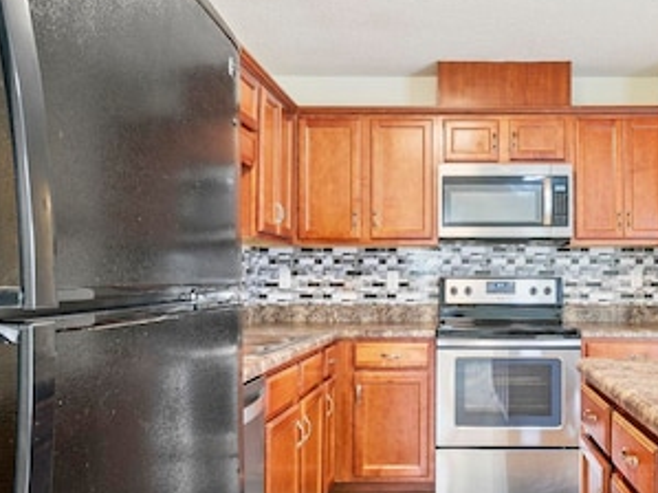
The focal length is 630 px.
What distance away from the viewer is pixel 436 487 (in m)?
3.13

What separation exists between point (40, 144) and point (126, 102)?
0.25 metres

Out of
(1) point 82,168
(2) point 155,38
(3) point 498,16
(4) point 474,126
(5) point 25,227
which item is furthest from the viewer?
(4) point 474,126

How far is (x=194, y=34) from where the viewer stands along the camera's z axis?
1.11 meters

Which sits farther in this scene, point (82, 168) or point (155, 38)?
point (155, 38)

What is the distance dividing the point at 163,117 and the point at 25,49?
0.35 m

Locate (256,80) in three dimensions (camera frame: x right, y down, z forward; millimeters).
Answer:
(-293, -748, 3066)

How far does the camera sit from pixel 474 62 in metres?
3.53

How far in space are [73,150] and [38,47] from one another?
108 millimetres

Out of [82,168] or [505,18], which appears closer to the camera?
[82,168]

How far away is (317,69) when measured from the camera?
3.86m

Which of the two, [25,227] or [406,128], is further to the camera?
[406,128]

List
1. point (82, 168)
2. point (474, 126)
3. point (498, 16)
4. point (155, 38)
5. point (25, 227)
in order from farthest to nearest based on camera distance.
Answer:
1. point (474, 126)
2. point (498, 16)
3. point (155, 38)
4. point (82, 168)
5. point (25, 227)

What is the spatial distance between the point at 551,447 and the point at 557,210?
4.22ft

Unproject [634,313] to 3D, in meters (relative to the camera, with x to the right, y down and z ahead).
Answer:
(1.88, 0.41, 3.54)

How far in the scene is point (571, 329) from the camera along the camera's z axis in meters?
3.07

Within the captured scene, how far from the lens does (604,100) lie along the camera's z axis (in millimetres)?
3632

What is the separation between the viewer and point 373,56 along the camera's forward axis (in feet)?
11.7

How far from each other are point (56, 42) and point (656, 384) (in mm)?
1309

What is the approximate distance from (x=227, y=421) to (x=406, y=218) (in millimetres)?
2511

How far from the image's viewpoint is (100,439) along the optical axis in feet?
2.57

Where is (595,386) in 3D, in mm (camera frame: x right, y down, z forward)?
(728, 381, 1578)

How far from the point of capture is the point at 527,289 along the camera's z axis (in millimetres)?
3556
